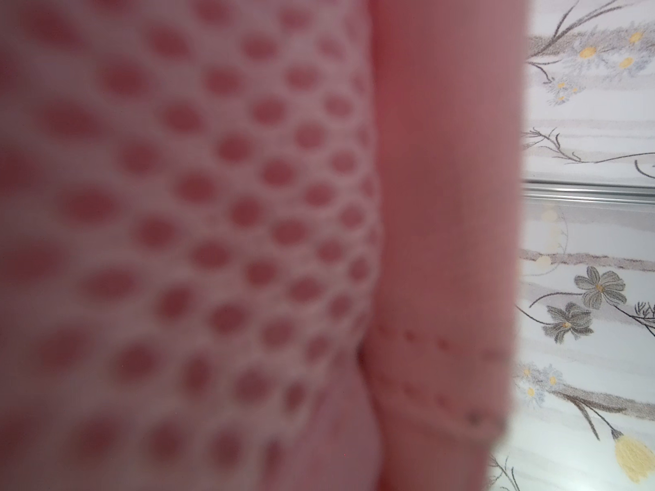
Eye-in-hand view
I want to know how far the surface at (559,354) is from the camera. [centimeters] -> 59.2
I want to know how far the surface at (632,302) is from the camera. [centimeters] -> 55.8
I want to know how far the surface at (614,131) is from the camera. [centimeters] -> 46.6
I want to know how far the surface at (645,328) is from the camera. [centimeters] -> 54.1
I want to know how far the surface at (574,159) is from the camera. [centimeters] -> 56.1
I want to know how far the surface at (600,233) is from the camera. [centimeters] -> 60.6
